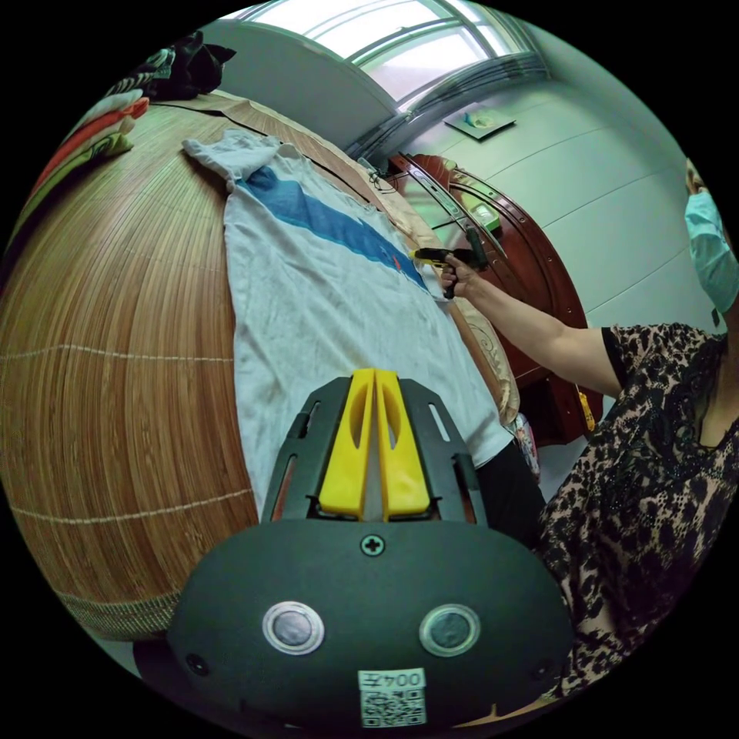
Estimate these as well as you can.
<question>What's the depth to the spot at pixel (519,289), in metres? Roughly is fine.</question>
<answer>Somewhere near 1.09 metres.</answer>
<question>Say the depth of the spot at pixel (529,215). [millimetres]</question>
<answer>About 1083 millimetres from the camera.</answer>
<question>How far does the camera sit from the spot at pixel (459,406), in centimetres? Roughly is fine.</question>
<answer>38 centimetres from the camera.</answer>
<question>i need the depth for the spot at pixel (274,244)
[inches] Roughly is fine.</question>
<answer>Close to 8 inches.</answer>
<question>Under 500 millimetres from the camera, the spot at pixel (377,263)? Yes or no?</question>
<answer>yes</answer>
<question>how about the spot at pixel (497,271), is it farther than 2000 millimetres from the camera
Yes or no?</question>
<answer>no</answer>
